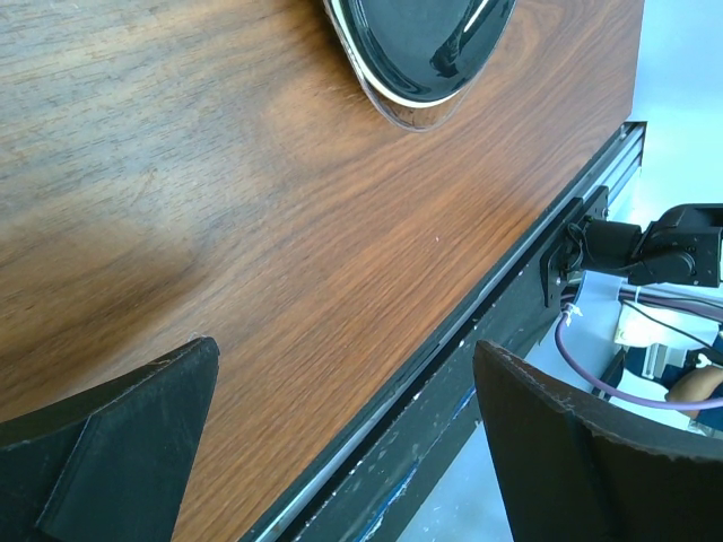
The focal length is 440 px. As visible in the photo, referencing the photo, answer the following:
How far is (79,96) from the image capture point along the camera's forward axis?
0.136 m

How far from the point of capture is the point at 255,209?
19.4cm

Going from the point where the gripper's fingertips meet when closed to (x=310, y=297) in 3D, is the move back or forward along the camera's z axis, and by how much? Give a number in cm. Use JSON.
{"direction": "forward", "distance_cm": 8.3}

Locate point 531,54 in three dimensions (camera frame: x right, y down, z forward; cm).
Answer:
(13.3, -18.0, 35.8)

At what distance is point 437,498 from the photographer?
40.5cm

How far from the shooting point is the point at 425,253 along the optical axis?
0.306 meters

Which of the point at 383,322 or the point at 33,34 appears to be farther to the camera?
the point at 383,322

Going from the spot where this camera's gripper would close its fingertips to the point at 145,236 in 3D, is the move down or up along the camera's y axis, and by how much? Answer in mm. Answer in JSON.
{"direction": "up", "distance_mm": 38}

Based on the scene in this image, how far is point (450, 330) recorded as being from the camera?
14.31 inches

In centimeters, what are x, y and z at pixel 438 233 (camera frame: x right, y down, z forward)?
(5.0, -2.9, 31.3)

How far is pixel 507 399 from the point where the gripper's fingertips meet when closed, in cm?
5.7

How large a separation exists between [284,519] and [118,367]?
0.152m

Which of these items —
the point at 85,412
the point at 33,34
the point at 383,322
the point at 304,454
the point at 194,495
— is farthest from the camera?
the point at 383,322

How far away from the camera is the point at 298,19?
0.188 m

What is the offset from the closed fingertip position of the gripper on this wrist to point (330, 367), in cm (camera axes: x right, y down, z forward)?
(-1.4, 3.0, 10.9)

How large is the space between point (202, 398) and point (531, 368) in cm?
9.6

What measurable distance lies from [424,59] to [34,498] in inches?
8.98

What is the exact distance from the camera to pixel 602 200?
57.1cm

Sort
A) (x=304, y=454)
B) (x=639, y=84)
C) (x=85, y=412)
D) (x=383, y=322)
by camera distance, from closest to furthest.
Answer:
(x=85, y=412) < (x=304, y=454) < (x=383, y=322) < (x=639, y=84)

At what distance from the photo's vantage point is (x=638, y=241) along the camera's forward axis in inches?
18.66

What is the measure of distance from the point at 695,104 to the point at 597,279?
0.927ft

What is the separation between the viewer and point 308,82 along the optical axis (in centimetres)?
19.9

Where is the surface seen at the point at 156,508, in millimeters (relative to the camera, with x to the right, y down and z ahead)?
(-51, 56, 104)

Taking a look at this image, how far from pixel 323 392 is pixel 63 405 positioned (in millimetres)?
179

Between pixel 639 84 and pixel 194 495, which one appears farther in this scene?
pixel 639 84

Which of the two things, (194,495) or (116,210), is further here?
(194,495)

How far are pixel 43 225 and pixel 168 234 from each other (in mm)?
40
